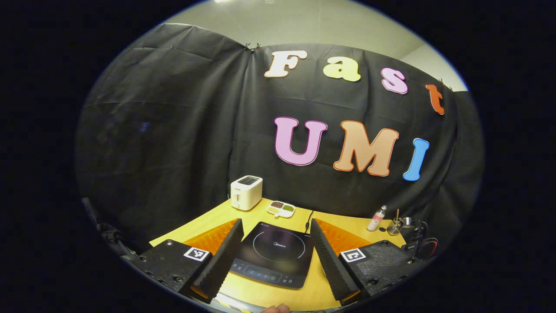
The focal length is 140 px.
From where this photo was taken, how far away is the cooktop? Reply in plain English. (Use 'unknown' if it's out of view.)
It's 14.7 inches away.

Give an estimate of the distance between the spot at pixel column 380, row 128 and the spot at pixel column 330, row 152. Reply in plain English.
About 13.1 inches.

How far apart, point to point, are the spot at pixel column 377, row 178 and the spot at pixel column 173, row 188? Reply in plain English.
That's roughly 45.5 inches.

